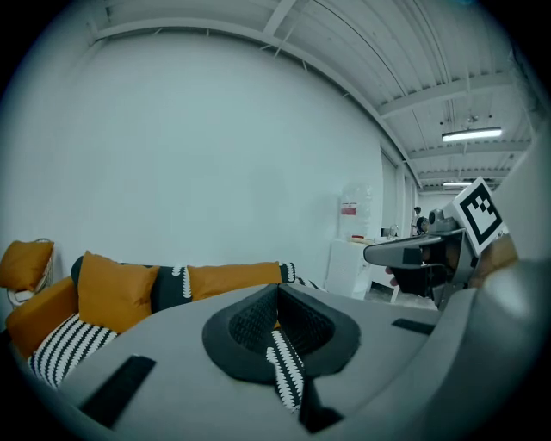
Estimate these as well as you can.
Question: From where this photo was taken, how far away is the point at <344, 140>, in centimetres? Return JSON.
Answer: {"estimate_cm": 120.3}

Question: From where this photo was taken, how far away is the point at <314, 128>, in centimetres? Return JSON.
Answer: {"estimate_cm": 101.5}

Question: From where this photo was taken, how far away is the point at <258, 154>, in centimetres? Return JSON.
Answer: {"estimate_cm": 81.1}

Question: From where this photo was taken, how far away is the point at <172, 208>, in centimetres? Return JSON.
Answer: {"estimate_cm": 60.8}

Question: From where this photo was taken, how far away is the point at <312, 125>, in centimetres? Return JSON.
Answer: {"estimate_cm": 100.6}

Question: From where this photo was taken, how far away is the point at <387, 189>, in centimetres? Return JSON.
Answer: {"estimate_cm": 208.0}

